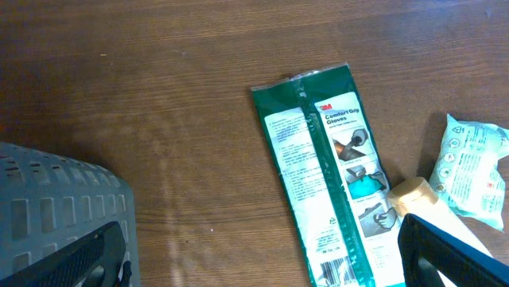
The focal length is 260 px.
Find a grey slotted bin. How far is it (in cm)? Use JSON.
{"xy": [64, 195], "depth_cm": 21.6}
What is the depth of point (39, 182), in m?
0.194
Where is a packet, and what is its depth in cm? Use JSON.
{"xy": [319, 135], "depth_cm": 33.9}
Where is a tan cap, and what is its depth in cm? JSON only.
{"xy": [410, 196], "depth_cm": 29.4}
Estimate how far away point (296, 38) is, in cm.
37.7
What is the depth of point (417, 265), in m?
0.082
